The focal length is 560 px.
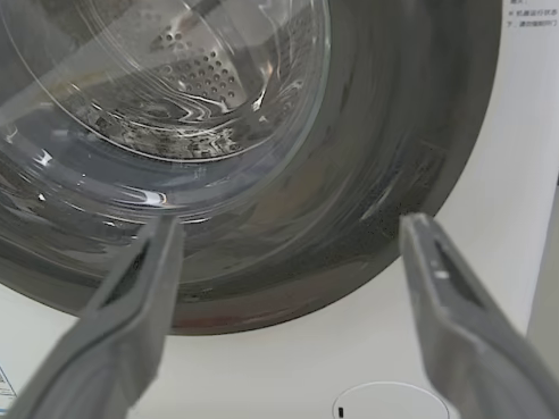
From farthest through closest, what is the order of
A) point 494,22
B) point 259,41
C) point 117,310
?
point 259,41, point 494,22, point 117,310

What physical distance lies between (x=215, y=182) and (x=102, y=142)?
10.9 cm

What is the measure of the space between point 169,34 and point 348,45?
0.521ft

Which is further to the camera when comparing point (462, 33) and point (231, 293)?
point (231, 293)

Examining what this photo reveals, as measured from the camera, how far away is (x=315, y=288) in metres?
0.430

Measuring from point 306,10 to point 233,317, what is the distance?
0.246 m

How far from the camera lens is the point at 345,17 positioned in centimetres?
33.5

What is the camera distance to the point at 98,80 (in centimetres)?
45.9

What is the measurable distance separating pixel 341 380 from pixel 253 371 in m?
0.086

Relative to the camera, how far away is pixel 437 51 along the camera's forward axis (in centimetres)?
31.7

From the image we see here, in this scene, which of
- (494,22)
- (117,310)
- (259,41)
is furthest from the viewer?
(259,41)

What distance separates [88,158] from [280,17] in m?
0.205

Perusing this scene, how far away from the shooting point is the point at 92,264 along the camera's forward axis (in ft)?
1.510

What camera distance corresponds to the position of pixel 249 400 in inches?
22.80

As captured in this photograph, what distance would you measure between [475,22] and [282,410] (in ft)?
1.412

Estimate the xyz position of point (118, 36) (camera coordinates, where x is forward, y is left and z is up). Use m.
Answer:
(0.440, 0.127, 0.137)

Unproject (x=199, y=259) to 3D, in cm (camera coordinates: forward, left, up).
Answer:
(44.8, 6.4, -3.9)

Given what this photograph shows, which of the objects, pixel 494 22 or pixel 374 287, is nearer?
pixel 494 22

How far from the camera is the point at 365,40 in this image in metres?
0.335

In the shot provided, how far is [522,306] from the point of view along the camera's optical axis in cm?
45.0

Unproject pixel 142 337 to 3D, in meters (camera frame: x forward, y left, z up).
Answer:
(0.093, 0.023, -0.021)

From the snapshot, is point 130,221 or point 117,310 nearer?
point 117,310

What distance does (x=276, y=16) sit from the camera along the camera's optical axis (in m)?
0.389
